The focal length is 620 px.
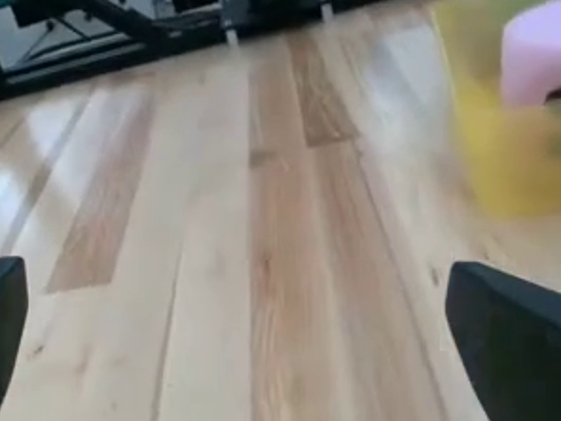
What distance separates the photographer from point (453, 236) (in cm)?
34.6

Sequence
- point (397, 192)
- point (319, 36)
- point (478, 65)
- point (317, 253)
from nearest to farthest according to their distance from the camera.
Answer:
point (317, 253) < point (397, 192) < point (478, 65) < point (319, 36)

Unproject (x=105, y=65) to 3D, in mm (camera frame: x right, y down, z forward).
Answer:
(-208, -173, 707)

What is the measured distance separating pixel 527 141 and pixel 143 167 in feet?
0.936

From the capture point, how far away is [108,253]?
39.8 cm

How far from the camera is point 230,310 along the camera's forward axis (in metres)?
0.333

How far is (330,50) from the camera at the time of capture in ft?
1.977

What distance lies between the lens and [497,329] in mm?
100

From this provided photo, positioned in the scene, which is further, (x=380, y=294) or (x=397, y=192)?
(x=397, y=192)

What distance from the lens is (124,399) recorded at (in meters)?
0.294

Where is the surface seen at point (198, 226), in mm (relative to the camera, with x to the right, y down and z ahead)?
(-55, 10, 402)

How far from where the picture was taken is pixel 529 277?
312 mm

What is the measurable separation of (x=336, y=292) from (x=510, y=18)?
9.33 inches

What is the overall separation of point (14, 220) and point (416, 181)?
0.978 ft

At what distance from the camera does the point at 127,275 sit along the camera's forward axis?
1.226ft

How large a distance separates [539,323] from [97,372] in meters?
0.264

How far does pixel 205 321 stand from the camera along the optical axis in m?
0.328

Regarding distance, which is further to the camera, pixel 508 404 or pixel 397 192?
pixel 397 192

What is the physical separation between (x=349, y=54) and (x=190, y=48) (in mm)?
207

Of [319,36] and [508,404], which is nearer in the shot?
[508,404]

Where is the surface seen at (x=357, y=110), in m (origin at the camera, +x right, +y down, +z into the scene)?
(0.057, -0.077, 0.489)

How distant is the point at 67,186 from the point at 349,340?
0.950 feet

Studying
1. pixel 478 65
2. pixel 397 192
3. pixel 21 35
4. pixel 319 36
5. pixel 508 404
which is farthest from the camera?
pixel 21 35
